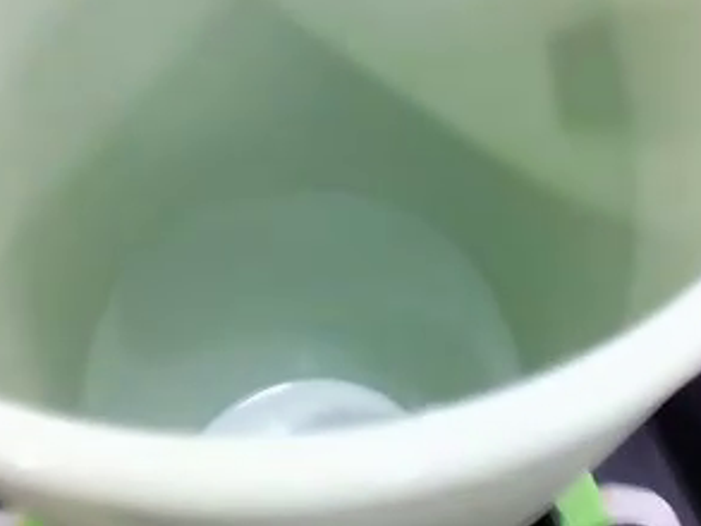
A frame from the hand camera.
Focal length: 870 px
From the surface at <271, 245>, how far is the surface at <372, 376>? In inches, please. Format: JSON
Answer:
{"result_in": 1.5}
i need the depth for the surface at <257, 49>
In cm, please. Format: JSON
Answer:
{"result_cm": 13.8}
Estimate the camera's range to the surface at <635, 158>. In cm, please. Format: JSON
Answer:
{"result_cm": 11.0}
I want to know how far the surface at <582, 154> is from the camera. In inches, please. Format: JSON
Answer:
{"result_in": 4.8}
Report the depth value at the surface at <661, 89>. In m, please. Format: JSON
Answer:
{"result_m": 0.101}
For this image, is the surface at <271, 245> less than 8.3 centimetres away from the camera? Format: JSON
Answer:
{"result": false}
